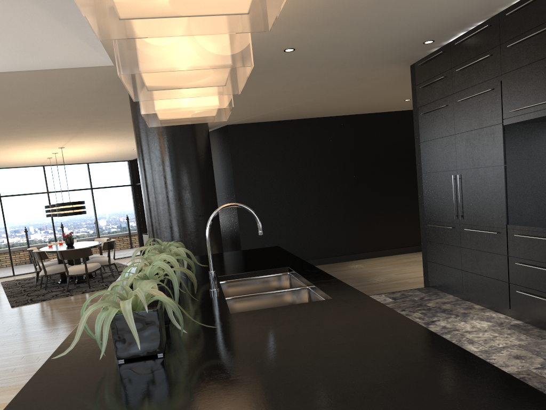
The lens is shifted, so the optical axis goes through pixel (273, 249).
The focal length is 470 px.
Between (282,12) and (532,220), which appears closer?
(282,12)

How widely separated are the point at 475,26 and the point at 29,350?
5.63 meters

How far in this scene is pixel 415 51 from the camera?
470cm

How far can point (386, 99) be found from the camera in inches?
294

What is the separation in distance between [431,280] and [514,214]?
61.6 inches

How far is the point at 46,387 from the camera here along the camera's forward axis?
1.28 meters

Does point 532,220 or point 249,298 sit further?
point 532,220

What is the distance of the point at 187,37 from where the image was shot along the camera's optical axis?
188 centimetres

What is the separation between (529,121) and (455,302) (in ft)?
5.98

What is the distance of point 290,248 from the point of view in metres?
8.83

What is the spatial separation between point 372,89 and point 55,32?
13.4ft

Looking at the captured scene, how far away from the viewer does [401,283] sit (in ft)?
22.1

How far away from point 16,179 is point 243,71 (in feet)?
38.4

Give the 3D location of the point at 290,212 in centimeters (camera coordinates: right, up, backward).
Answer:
(32, 69, -875)

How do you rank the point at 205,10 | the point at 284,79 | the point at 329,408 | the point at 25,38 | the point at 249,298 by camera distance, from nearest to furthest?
the point at 329,408 → the point at 205,10 → the point at 249,298 → the point at 25,38 → the point at 284,79

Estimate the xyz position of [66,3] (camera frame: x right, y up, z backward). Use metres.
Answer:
(-1.74, 2.09, -3.98)

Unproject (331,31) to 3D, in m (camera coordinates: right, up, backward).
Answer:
(0.47, 1.76, -3.81)

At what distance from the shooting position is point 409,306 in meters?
4.74

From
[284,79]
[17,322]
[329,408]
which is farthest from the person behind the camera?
[17,322]

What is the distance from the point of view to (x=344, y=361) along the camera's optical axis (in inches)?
48.9

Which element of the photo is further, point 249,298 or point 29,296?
point 29,296

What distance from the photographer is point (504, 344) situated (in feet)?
11.4

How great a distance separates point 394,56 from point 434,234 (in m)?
1.92
